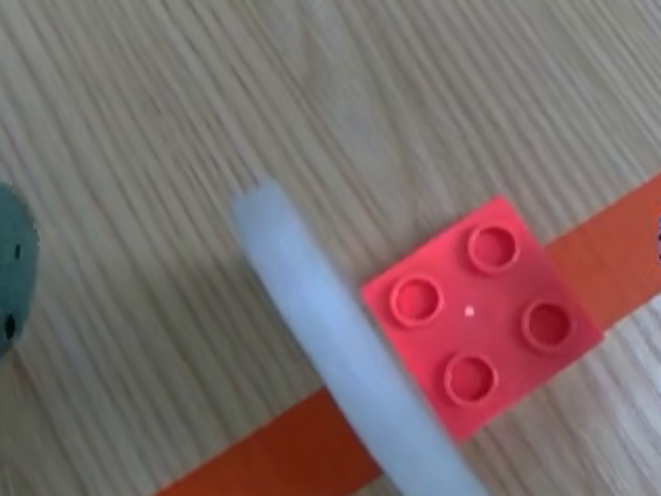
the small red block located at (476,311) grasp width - 34 millimetres
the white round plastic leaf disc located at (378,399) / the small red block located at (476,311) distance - 25 millimetres
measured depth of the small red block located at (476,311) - 160 millimetres
